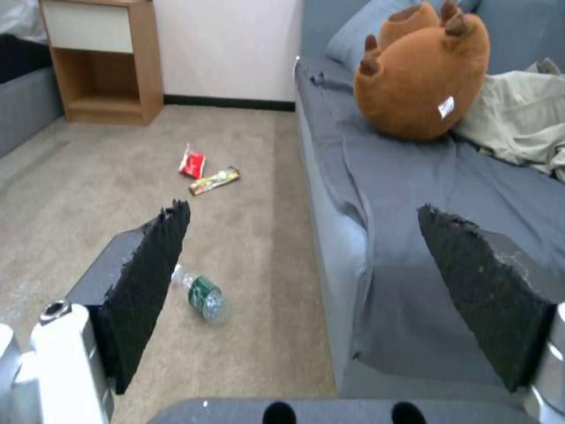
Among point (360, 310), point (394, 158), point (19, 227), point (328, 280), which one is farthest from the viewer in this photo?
point (19, 227)

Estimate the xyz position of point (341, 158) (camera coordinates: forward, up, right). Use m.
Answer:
(0.594, 0.084, 0.118)

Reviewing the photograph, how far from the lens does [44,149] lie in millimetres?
1252

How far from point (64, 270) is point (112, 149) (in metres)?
0.656

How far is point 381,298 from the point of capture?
1.339ft

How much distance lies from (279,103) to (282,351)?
1415 millimetres

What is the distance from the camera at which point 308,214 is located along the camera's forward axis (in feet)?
3.509

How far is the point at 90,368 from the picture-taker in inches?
2.40

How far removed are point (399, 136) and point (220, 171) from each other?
2.536 feet

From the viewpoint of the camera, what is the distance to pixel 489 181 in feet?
1.855

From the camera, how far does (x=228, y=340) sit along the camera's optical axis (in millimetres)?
670

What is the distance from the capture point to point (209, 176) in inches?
47.06

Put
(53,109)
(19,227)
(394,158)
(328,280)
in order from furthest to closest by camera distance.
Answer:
(53,109) > (19,227) > (394,158) > (328,280)

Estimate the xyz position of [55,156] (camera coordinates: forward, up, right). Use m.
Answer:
(1.210, 0.178, -0.971)

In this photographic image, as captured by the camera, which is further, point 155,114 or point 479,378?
point 155,114

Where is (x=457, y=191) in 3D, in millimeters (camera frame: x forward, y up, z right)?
(522, 29, 315)

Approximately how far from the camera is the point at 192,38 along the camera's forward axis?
5.506 feet

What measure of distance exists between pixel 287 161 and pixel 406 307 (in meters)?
0.998

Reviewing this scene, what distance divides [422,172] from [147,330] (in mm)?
576

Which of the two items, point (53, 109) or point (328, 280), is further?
point (53, 109)

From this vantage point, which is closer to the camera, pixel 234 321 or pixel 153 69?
pixel 234 321

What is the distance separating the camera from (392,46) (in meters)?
0.678

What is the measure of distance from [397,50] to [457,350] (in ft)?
1.594
